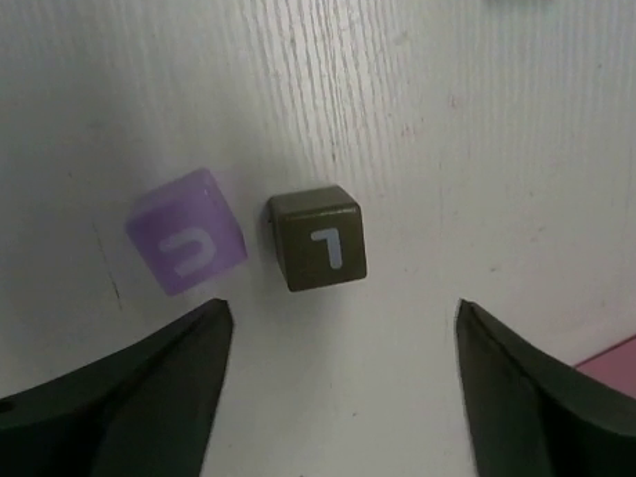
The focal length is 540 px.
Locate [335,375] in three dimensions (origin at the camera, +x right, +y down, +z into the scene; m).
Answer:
(0.008, 0.061, 0.240)

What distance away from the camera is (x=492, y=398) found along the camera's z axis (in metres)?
0.103

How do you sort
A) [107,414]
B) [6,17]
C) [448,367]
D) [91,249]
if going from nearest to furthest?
[107,414], [6,17], [91,249], [448,367]

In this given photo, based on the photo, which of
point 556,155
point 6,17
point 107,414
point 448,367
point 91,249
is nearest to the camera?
point 107,414

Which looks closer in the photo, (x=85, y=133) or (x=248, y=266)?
(x=85, y=133)

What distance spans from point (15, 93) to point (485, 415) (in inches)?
6.84

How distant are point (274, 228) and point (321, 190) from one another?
2.5cm

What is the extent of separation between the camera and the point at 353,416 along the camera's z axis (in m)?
0.249

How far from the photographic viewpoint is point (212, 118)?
7.77 inches

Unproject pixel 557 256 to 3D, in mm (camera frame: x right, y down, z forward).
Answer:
(112, 8, 243)

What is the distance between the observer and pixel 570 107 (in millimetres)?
221

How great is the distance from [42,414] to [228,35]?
14.9cm

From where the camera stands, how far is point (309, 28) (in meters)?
0.194

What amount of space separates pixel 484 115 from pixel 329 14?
73mm

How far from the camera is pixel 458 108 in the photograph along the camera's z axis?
0.698ft

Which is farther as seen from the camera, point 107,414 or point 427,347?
point 427,347

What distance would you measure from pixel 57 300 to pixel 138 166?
59 mm

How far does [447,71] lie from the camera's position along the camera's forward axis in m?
0.207

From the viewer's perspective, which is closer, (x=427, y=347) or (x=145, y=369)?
(x=145, y=369)

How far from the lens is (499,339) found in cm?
10.8

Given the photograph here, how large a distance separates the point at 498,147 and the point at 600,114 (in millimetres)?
50

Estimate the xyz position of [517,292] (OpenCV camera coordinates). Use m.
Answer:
(0.093, 0.025, 0.245)

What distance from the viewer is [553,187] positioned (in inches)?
9.12
